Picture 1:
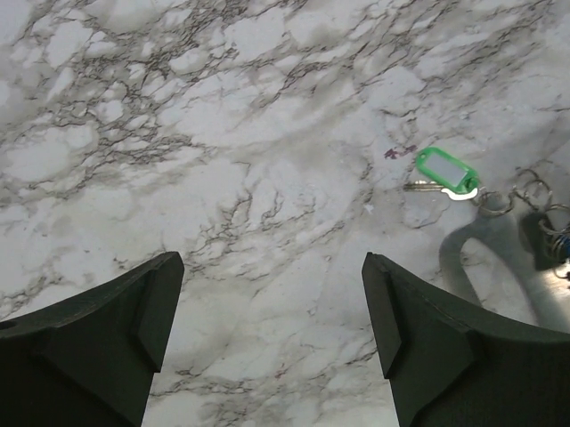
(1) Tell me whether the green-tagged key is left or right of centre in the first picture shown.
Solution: right
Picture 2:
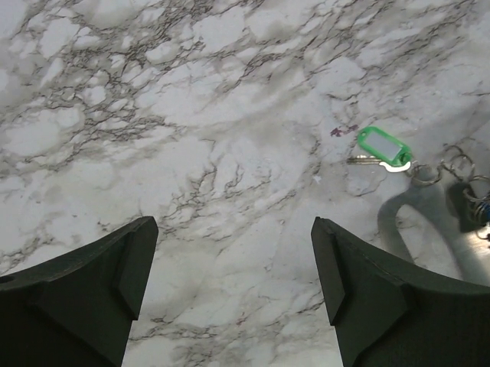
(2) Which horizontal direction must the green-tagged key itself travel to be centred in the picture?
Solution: left
